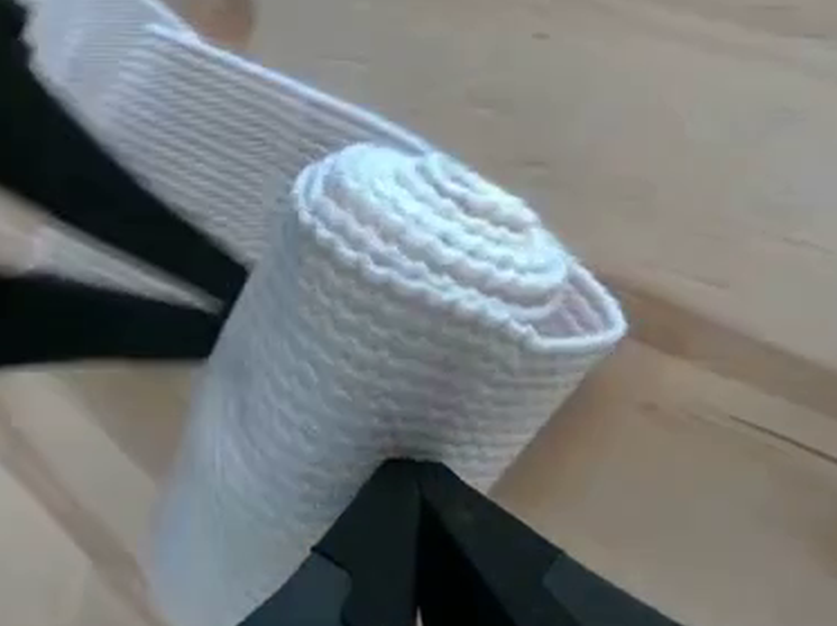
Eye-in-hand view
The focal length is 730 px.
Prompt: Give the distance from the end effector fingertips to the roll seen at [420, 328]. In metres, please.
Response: 0.027 metres

